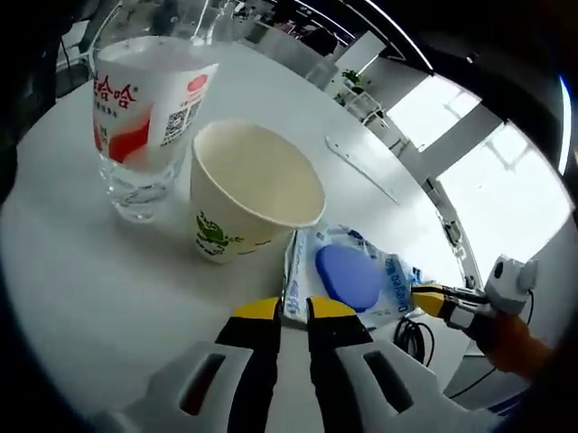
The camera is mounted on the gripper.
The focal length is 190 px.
Question: Range to the paper cup at (x=248, y=189)? Roughly is fine.
Answer: It's about 0.13 meters away.

Question: Is distance camera to pixel (x=300, y=251) smaller than 0.38 meters?
Answer: yes

Question: How far into the scene is pixel (x=302, y=120), counting from the camera? Roughly is fine.
Answer: Estimated at 0.37 meters.

Question: the depth at pixel (x=302, y=195)? Roughly is fine.
Answer: The camera is 0.11 meters from pixel (x=302, y=195).

Question: Tell me: pixel (x=412, y=124) or pixel (x=141, y=263), which is nearer the camera?
Answer: Closer: pixel (x=141, y=263)

Question: How much distance lies between pixel (x=361, y=149) and the paper cup at (x=248, y=189), point to point? Roughly is fine.
Answer: I get 0.50 meters.

Question: 0.2 meters — is pixel (x=215, y=173) closer than that to the camera?
Answer: yes

